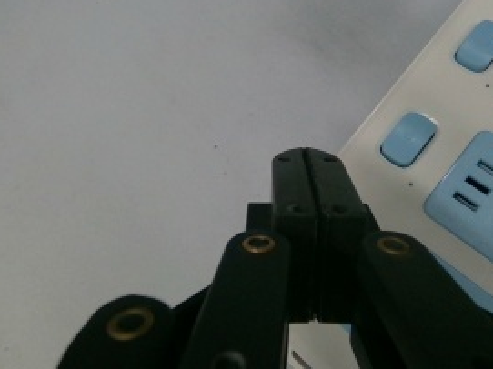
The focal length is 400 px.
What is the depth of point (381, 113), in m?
0.135
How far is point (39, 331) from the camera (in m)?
0.170
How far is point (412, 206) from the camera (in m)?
0.123
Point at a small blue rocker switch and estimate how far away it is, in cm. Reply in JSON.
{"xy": [408, 139], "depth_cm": 12.9}
